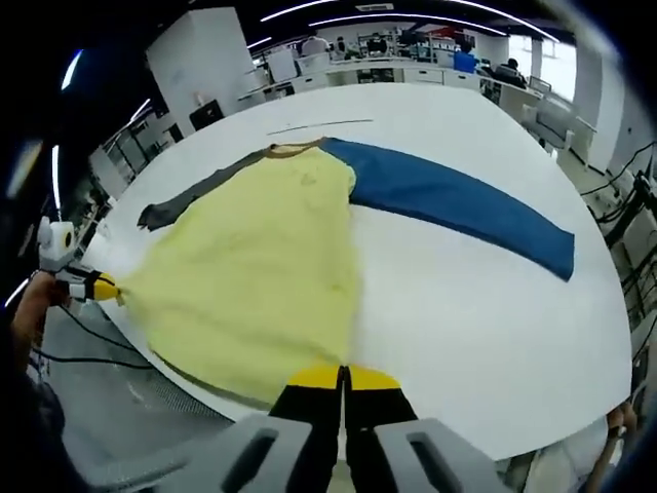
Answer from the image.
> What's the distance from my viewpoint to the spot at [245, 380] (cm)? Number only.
14.5
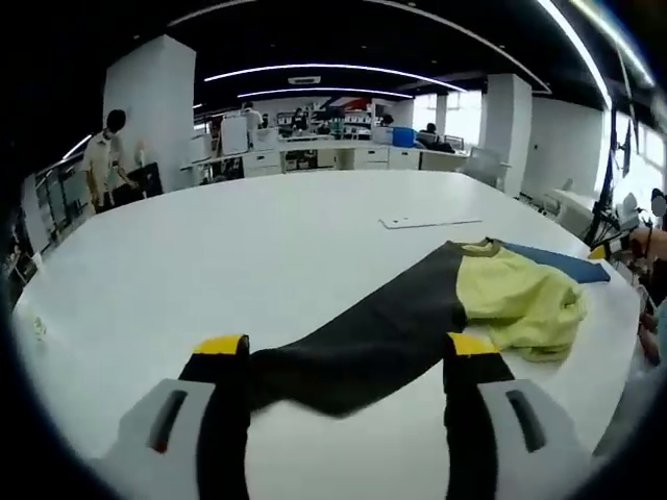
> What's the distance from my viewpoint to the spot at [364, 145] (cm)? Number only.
238.4
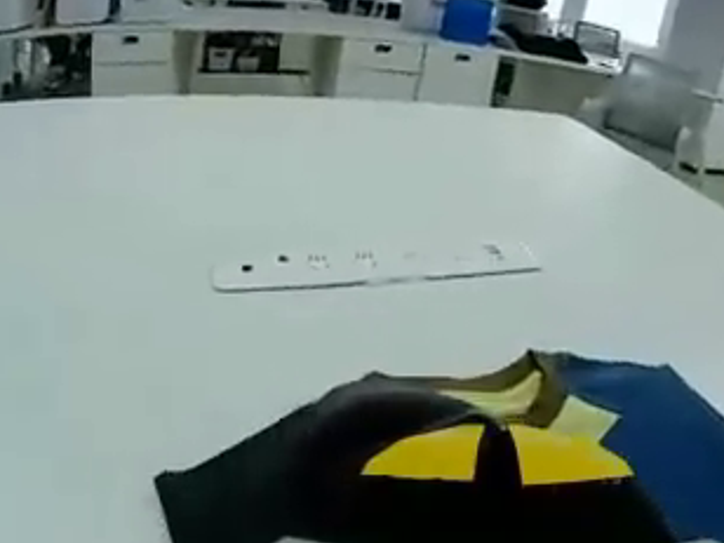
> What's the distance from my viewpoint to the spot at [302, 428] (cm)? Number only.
25.8
